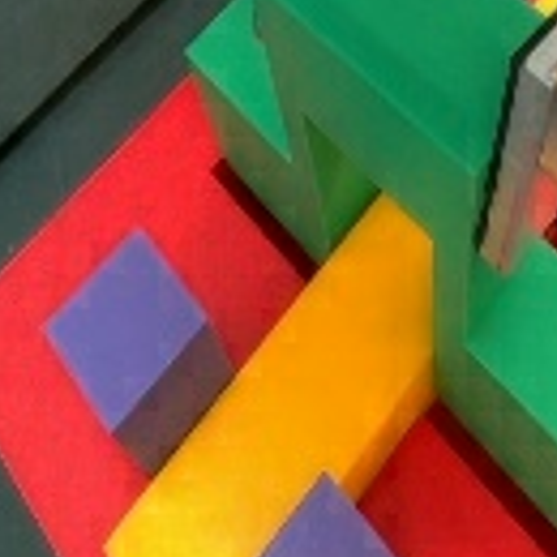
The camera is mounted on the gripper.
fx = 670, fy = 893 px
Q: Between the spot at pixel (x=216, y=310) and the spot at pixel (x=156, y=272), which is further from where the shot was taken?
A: the spot at pixel (x=216, y=310)
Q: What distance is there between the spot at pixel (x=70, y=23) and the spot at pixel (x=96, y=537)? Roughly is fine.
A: about 208 millimetres
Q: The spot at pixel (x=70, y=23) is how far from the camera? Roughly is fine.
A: about 341 millimetres
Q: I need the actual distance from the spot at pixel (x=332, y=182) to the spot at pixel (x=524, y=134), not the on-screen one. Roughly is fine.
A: about 89 millimetres
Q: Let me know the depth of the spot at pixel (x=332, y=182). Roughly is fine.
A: about 196 millimetres
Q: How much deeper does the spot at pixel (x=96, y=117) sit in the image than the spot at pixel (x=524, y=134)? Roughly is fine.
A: about 230 millimetres
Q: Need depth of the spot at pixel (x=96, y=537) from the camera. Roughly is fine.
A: about 209 millimetres
